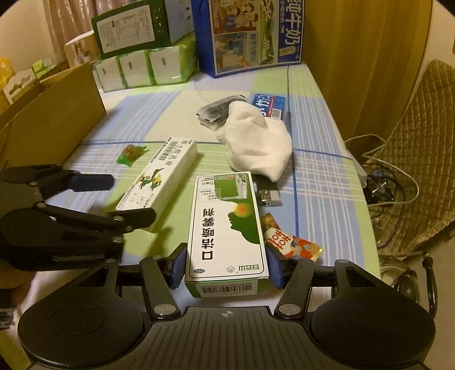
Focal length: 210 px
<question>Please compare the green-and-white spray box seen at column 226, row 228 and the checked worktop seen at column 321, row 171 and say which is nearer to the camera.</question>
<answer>The green-and-white spray box, I think.</answer>
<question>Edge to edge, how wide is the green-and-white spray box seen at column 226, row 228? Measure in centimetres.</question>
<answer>Probably around 4.9 cm.</answer>
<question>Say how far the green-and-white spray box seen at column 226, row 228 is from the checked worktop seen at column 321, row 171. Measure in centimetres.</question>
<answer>approx 17.2 cm</answer>
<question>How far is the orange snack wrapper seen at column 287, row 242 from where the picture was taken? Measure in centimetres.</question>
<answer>It's roughly 17.1 cm from the lens.</answer>
